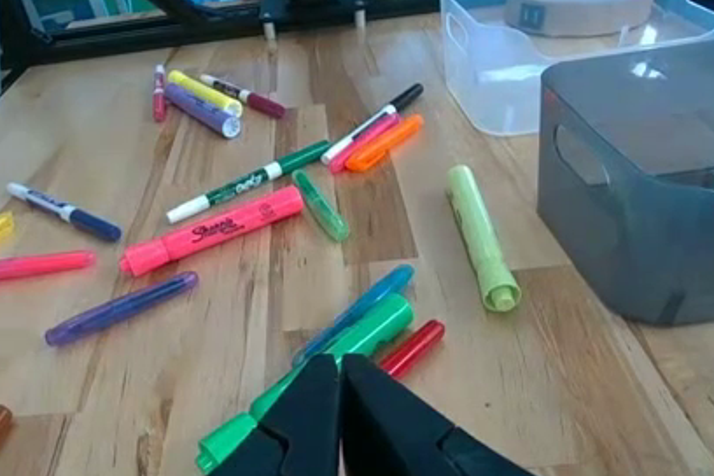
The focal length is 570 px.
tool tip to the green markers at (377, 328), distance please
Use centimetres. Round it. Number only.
16
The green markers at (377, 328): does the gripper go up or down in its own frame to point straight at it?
down
